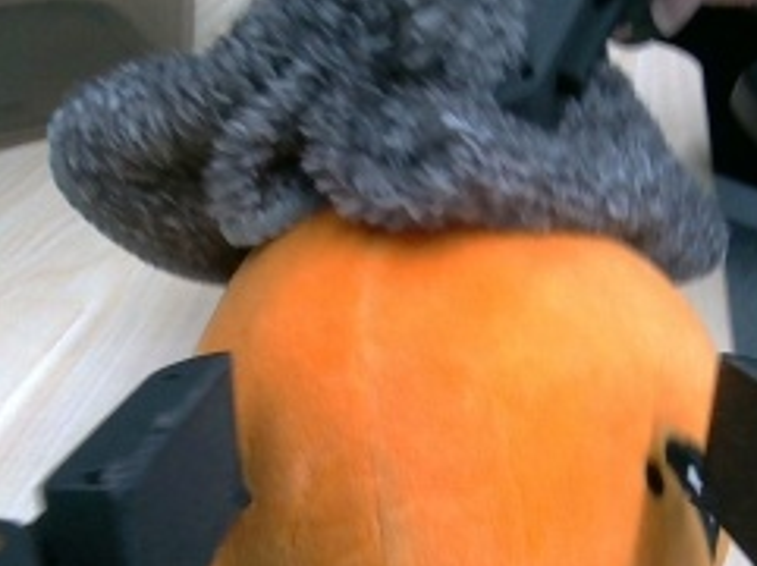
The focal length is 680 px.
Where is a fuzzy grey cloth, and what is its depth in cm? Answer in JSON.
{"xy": [431, 165], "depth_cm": 11.0}
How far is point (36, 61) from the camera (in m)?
0.258
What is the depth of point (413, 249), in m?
0.119
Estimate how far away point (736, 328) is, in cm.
126.6
